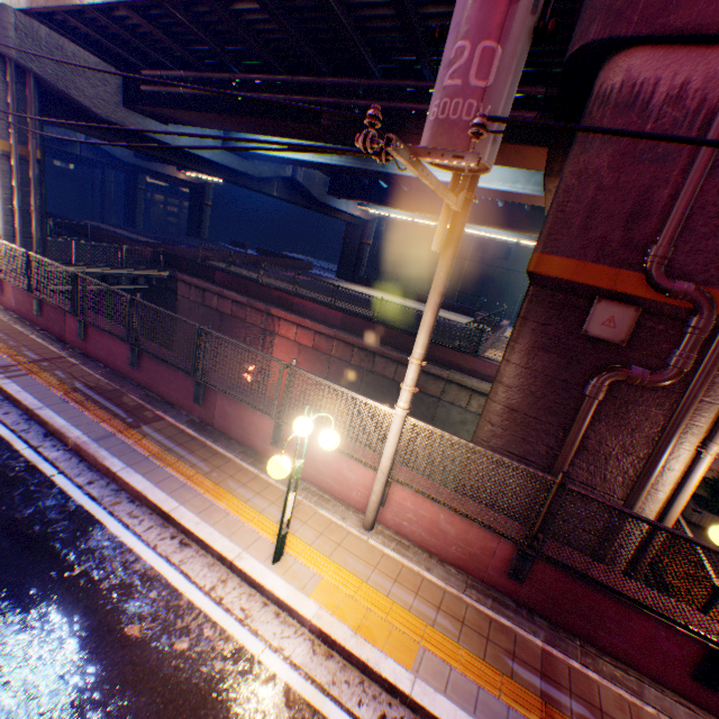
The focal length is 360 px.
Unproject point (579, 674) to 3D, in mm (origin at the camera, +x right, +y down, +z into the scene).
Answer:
(2873, 4123, 4703)

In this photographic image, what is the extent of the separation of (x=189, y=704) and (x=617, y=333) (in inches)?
279

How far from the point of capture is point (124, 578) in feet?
15.5

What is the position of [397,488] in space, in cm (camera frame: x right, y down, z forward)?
(64, 219, 611)

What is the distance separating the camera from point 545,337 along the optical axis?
604 centimetres

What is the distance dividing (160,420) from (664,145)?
9.98 meters

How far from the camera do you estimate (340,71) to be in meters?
11.0

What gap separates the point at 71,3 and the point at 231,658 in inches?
692

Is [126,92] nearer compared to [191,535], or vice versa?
[191,535]

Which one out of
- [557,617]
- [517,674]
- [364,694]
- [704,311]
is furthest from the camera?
[557,617]

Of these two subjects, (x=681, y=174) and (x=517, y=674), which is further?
(x=681, y=174)

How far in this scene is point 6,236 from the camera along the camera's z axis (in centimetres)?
1434

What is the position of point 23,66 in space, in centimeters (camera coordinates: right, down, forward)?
(-1206, -1049, 1288)

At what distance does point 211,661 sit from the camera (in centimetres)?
409

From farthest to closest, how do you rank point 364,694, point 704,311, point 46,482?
point 46,482 > point 704,311 > point 364,694

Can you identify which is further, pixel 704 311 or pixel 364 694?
pixel 704 311

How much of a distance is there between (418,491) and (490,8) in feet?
19.0

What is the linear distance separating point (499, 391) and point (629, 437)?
2052 millimetres

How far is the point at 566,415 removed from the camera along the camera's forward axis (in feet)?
20.0

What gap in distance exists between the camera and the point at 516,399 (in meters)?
6.42

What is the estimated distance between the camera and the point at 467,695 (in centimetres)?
416

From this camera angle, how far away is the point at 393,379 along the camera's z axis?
1741 cm

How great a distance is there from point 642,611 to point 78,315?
12.9 metres
